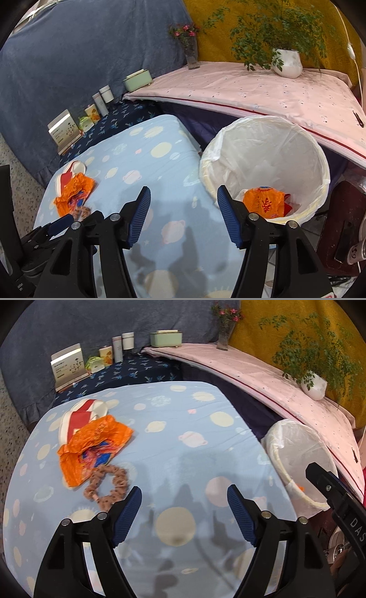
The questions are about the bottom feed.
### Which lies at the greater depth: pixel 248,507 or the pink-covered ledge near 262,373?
Farther: the pink-covered ledge near 262,373

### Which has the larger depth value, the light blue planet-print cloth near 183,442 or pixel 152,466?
That's the light blue planet-print cloth near 183,442.

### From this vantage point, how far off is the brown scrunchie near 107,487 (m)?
The brown scrunchie near 107,487 sits about 0.186 m away.

